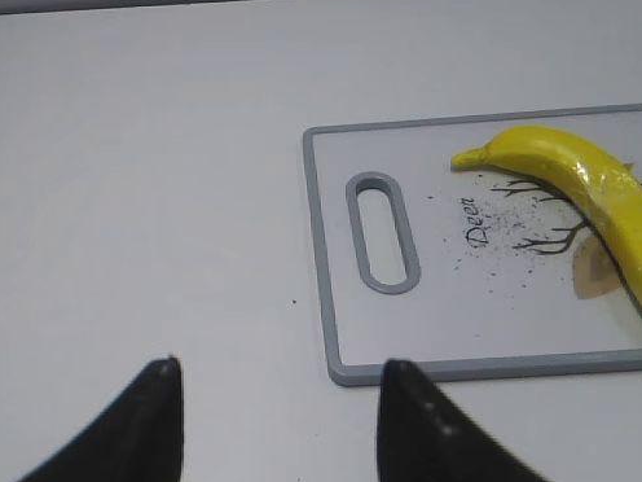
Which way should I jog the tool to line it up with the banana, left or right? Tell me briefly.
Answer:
Going by the photo, right.
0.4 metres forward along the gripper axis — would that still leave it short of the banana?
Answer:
no
